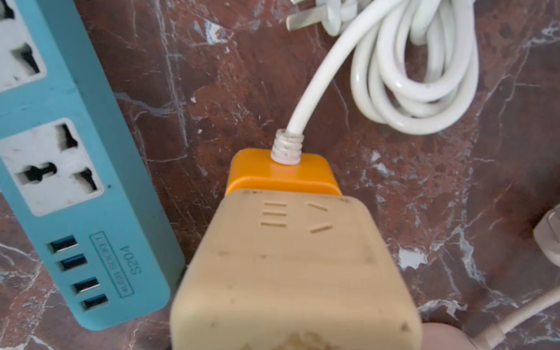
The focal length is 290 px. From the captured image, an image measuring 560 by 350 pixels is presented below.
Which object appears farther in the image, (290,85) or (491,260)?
(491,260)

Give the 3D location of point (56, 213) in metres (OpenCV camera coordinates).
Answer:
(-0.101, 0.016, 0.134)

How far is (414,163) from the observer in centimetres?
17.6

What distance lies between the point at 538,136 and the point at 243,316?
21.1cm

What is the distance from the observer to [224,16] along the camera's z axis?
0.149 metres

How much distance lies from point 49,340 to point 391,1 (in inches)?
10.05

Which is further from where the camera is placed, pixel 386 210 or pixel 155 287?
pixel 386 210

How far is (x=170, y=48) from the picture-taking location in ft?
0.492

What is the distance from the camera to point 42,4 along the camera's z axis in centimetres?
11.7

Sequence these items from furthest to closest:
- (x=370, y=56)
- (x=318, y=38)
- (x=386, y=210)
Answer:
(x=386, y=210), (x=318, y=38), (x=370, y=56)

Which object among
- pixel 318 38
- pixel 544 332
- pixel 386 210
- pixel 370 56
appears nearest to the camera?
pixel 370 56

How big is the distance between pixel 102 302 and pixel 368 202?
153 mm

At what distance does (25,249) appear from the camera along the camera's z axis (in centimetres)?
16.8

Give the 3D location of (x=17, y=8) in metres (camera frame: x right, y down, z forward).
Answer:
(-0.100, -0.059, 0.114)

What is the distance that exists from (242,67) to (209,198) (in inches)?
2.76

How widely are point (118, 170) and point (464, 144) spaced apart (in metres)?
0.190

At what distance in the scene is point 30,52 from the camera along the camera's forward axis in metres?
0.121

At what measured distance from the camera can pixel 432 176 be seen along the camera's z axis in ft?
0.586

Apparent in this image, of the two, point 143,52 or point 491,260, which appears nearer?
point 143,52

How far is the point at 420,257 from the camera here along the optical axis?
192 mm

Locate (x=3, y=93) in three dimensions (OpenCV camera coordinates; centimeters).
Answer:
(-11.2, -3.1, 12.1)

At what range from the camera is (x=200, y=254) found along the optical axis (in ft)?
0.242

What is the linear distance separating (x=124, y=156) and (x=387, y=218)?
0.497ft
